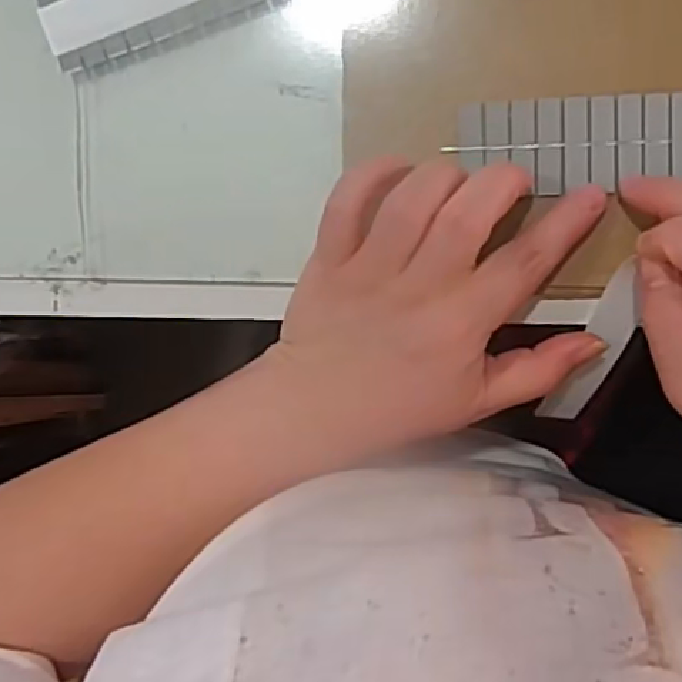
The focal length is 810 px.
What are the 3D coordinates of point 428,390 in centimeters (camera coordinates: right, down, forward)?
(3.5, 2.0, 32.8)

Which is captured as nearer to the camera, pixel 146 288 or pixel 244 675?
pixel 244 675

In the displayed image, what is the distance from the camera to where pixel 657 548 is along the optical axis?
297mm

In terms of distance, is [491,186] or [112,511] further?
[112,511]

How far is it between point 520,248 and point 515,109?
2.36 inches

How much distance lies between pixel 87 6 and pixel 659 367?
277mm

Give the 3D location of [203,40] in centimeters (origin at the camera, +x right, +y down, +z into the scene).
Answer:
(-6.0, -13.1, 34.9)

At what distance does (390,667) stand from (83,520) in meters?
0.147

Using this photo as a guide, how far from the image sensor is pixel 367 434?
33.2cm

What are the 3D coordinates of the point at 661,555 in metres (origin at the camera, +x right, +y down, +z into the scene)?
(0.114, 0.076, 0.293)

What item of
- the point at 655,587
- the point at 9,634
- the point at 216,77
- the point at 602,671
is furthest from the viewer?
the point at 216,77

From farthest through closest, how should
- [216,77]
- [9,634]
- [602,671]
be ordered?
[216,77] → [9,634] → [602,671]

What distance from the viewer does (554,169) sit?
33.0cm

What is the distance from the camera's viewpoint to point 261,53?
0.346 meters

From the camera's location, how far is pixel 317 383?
33.6 cm

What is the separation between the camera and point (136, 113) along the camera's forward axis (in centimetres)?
35.5

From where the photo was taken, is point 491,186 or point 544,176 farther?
point 544,176

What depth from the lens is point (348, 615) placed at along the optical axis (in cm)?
26.1

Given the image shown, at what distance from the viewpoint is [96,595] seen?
324 mm

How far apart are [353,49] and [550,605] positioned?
0.745ft

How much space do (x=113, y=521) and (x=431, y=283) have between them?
6.29 inches

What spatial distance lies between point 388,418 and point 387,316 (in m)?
0.043

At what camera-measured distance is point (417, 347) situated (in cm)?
32.0
